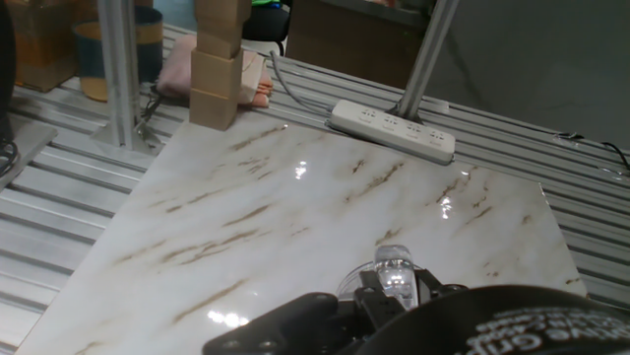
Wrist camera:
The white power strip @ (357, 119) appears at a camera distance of 77.5 centimeters.
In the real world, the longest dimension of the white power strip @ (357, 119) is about 21.8 centimeters.
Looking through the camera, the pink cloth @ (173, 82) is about 73.4 centimeters away.
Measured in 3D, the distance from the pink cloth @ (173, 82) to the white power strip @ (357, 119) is 31.4 centimeters.
